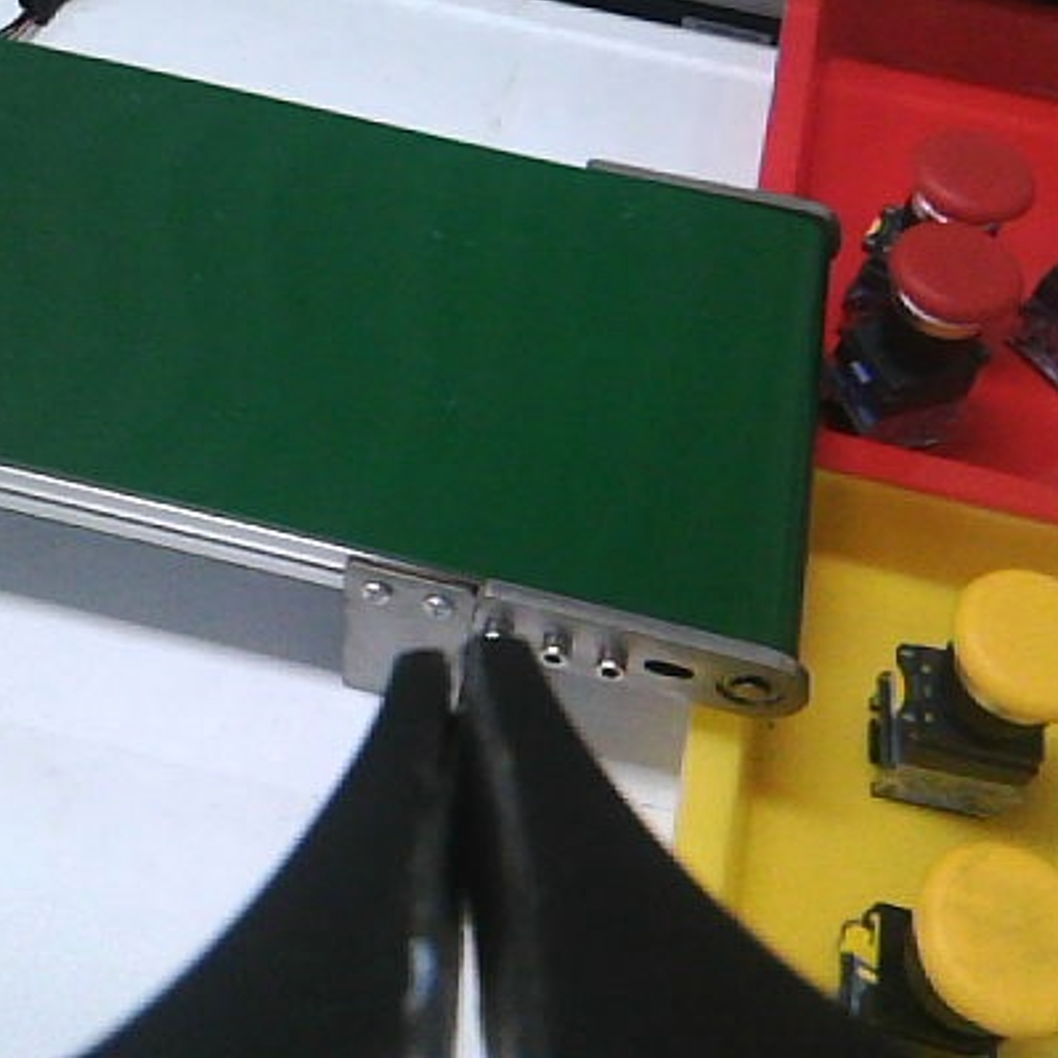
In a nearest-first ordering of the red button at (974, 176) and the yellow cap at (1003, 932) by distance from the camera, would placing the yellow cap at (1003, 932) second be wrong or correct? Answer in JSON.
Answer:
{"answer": "wrong"}
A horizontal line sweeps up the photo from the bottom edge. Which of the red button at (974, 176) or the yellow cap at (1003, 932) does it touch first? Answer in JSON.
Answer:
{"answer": "the yellow cap"}
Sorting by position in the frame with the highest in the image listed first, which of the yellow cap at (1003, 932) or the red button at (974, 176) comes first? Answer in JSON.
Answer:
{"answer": "the red button"}
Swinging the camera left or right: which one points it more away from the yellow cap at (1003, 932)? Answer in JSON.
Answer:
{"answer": "left"}
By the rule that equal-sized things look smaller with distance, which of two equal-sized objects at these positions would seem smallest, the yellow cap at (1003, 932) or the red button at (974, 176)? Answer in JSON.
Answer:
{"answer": "the red button"}
